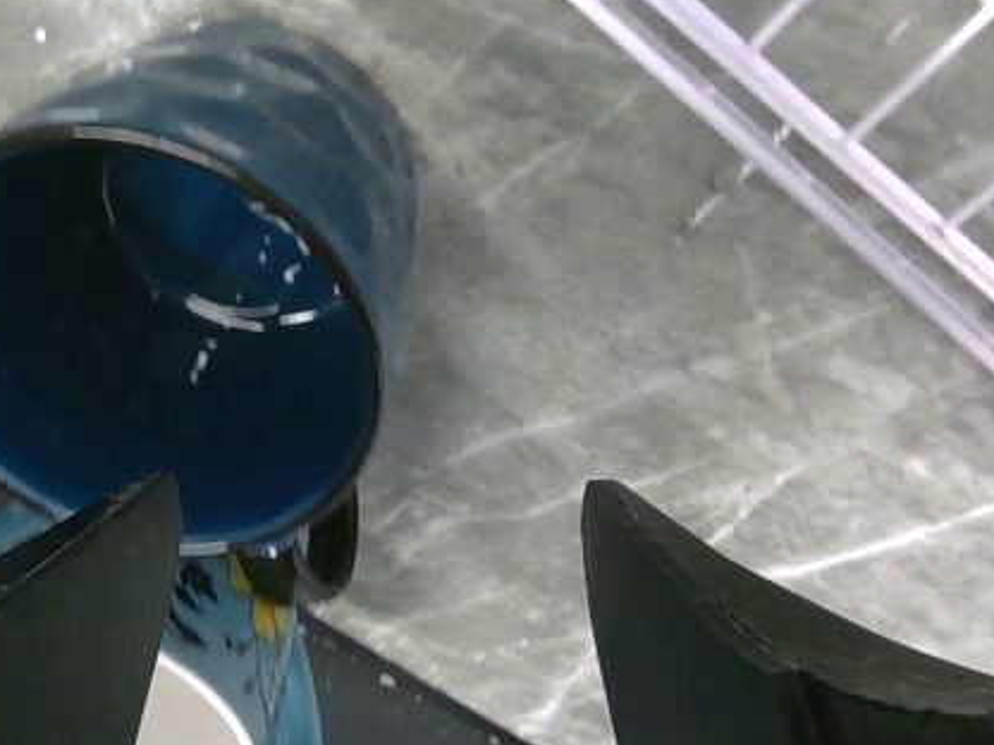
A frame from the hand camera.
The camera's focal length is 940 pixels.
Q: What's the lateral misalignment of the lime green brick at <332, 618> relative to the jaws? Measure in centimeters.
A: Not in frame.
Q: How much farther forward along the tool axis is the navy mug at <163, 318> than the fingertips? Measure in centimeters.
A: Roughly 8.1 cm.
